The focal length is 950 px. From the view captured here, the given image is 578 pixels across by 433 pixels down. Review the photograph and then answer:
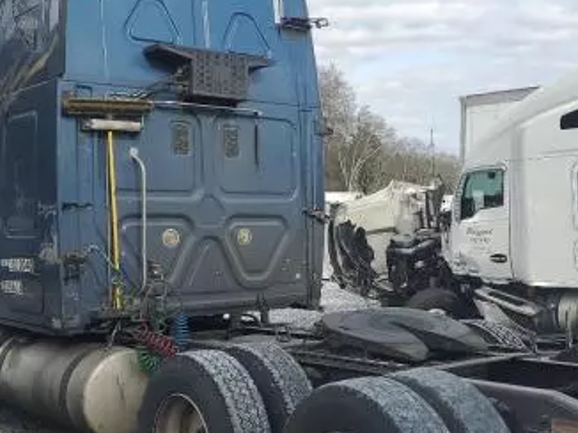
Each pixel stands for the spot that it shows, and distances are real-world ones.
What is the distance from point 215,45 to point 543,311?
5.85m

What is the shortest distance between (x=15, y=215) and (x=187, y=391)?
2.53 m

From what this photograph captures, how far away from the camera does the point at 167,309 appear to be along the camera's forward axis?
252 inches

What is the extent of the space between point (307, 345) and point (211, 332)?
4.63 ft

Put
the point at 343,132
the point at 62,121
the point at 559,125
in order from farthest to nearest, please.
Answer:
the point at 343,132 > the point at 559,125 > the point at 62,121

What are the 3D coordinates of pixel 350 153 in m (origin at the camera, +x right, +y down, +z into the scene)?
(3.80, -3.90, 58.95)

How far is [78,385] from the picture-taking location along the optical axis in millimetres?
6109

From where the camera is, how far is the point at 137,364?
6.21m

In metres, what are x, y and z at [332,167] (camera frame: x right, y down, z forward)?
(2.75, -3.06, 59.92)

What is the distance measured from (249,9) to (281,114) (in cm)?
79

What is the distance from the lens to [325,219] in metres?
7.33

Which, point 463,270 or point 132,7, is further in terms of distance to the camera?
point 463,270

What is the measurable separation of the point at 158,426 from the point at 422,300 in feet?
25.7

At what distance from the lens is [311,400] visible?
158 inches

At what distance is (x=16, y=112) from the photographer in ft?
22.1

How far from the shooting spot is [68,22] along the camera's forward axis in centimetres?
621

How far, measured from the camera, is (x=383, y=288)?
48.1 feet

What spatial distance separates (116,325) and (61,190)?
99 centimetres

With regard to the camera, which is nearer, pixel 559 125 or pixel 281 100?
pixel 281 100

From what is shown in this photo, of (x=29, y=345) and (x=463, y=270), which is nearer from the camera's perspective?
(x=29, y=345)

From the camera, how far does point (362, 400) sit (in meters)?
3.72

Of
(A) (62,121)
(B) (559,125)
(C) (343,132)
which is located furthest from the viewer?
(C) (343,132)

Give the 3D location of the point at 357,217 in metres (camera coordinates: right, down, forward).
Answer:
(1.17, 0.02, 16.19)
